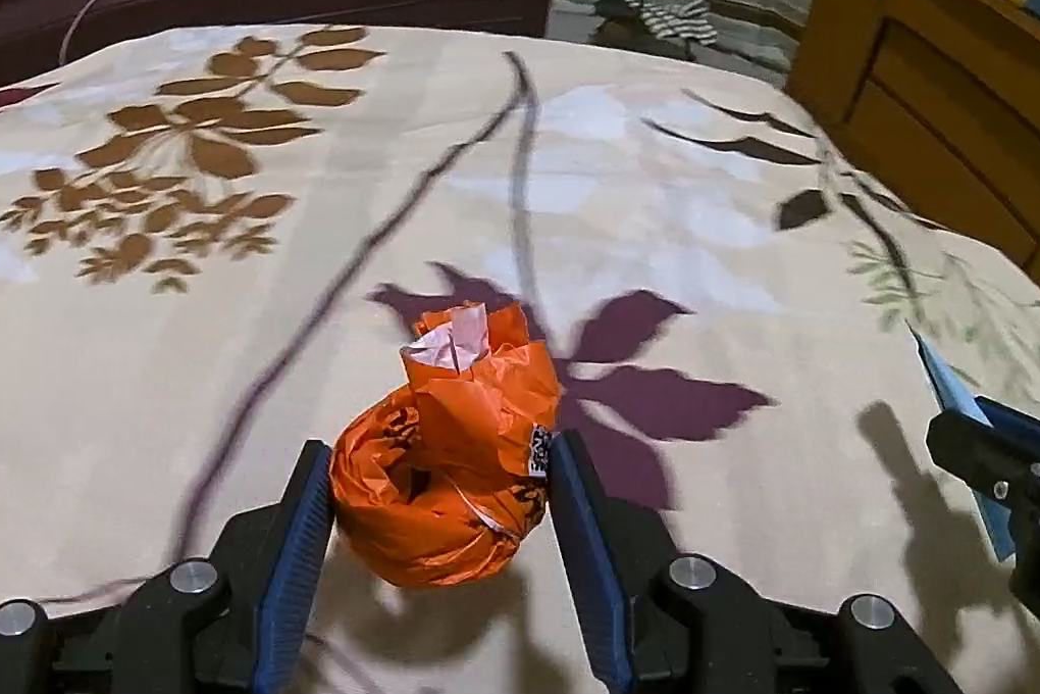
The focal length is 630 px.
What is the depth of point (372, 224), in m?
0.238
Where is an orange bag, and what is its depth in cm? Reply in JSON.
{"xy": [439, 474], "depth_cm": 10.8}
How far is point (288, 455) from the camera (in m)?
0.165
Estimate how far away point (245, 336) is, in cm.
19.5
